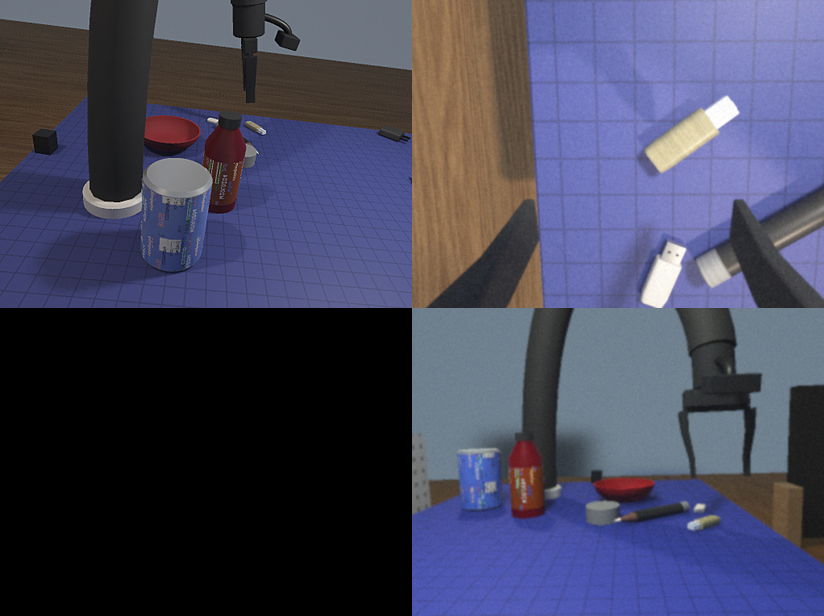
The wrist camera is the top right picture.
sideways move needed to align with the marker? Answer in a sentence. -> The lateral shift required before the jaws line up with the marker is 9.0 cm right.
For the fingertips to meet the plug at (690, 133), what sideways, vertical and forward/back shift is required? Answer in a sentence. -> From the current fingertip position, the plug at (690, 133) is reached by moving 2.9 cm right, 1.4 cm up and 5.9 cm forward.
How far in the gripper's pointing direction does the marker lie beyond the fingertips? Answer in a sentence. -> The axial distance from the jaws to the marker is 4.5 cm.
